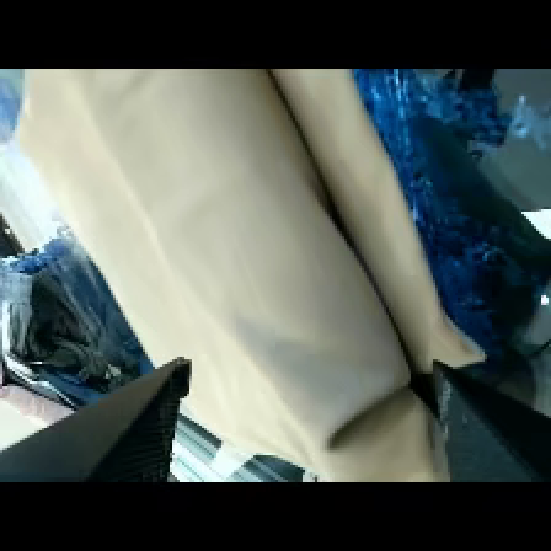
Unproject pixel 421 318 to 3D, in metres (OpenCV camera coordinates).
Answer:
(0.058, 0.004, 0.181)

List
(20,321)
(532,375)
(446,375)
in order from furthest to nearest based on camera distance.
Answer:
1. (20,321)
2. (532,375)
3. (446,375)

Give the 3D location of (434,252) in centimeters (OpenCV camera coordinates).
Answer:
(7.4, -2.1, 21.8)

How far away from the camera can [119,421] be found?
122 mm

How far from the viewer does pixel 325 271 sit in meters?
0.180

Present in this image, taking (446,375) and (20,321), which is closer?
(446,375)

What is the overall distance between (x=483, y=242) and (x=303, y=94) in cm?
8.2

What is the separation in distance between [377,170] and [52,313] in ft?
3.054

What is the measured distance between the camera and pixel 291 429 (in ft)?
0.640

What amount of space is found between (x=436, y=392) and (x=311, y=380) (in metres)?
0.041

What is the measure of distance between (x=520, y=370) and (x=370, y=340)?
77 mm

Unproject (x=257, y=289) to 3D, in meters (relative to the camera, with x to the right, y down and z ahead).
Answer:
(0.005, -0.005, 0.188)

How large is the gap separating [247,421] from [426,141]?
12.6 cm

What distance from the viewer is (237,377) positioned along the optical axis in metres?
0.218

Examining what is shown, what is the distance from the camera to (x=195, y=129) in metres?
0.187

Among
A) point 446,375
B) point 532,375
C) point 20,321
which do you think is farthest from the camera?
point 20,321

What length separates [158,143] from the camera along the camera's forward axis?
0.198 m

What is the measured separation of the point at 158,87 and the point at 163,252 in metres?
0.058

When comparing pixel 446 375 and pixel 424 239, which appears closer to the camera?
pixel 446 375

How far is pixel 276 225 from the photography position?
7.14 inches

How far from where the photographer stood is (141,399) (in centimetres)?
13.5

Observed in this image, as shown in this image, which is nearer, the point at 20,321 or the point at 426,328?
the point at 426,328

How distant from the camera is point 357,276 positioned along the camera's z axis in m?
0.183
